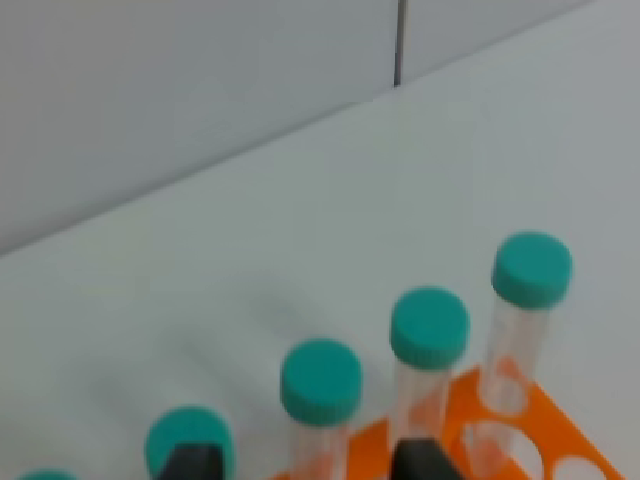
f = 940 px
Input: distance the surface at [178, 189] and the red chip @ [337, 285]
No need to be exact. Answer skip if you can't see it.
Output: skip
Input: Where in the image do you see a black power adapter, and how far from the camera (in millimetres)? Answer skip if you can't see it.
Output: skip
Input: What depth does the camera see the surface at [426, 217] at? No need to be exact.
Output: The depth is 498 millimetres.
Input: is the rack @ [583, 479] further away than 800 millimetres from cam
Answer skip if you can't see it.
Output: No
